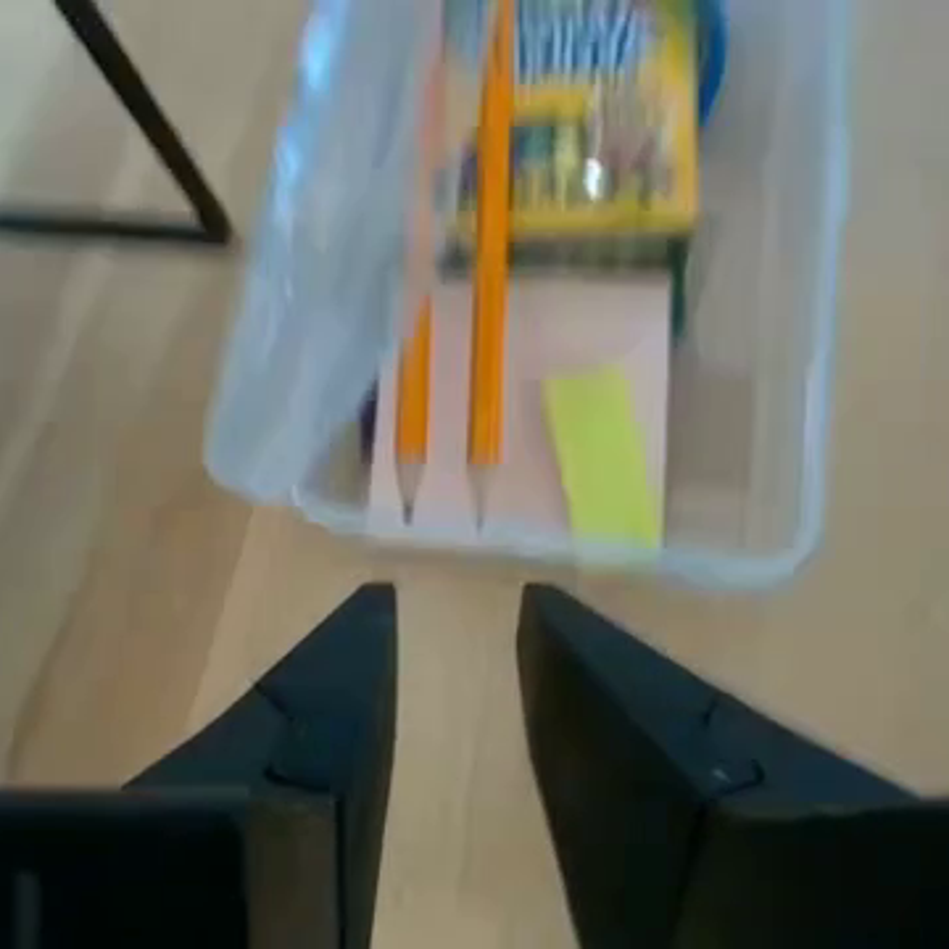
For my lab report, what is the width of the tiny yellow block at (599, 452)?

about 2.2 cm

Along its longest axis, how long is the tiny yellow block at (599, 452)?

about 4.8 cm

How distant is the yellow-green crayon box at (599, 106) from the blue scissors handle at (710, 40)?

about 4.5 cm

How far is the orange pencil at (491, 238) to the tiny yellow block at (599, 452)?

about 6.3 cm

